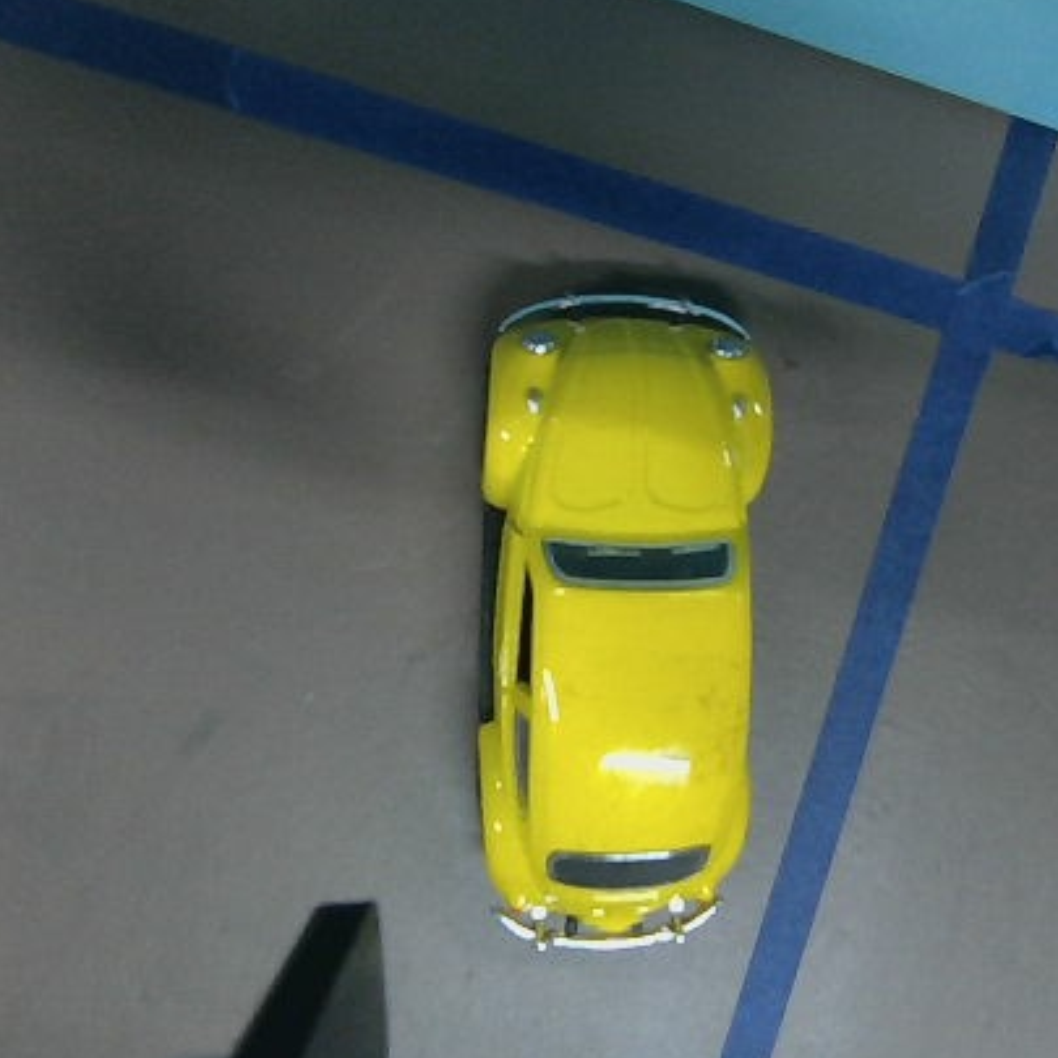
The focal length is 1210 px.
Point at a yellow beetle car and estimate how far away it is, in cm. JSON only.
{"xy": [628, 406], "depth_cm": 19.2}
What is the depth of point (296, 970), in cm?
12.7
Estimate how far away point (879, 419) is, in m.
0.226
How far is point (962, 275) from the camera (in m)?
0.225
